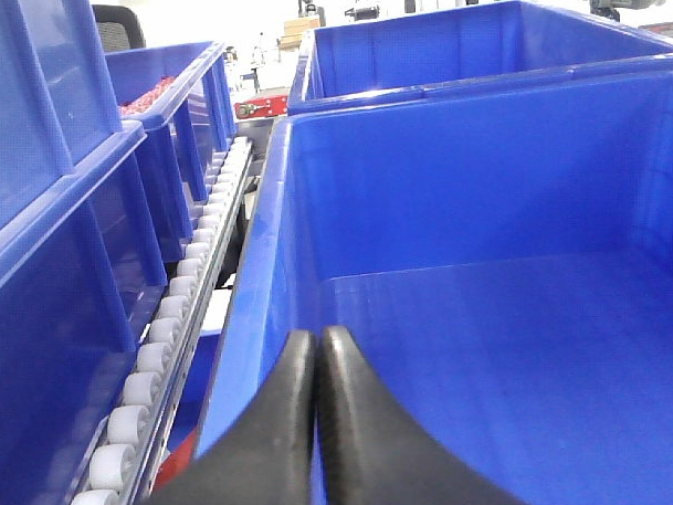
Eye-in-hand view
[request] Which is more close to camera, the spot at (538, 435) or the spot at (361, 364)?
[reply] The spot at (361, 364).
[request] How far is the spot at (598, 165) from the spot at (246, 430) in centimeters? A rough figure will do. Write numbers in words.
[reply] Forty-seven centimetres.
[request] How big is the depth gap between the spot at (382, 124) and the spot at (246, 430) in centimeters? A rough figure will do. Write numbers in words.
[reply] Thirty-eight centimetres.
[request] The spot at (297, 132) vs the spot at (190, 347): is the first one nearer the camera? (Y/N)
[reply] Y.
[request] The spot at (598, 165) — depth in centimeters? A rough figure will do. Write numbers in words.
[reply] Forty-eight centimetres.
